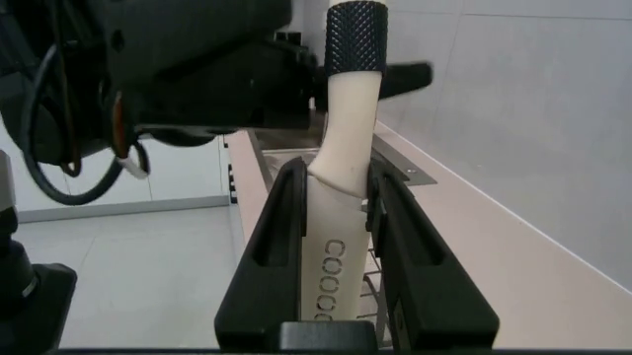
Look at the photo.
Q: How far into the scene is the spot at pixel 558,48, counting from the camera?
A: Approx. 54.7 cm.
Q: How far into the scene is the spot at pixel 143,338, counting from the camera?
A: Approx. 113.0 cm.
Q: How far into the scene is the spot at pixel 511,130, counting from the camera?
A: Approx. 64.5 cm.
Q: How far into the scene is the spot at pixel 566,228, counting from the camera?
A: Approx. 54.0 cm.
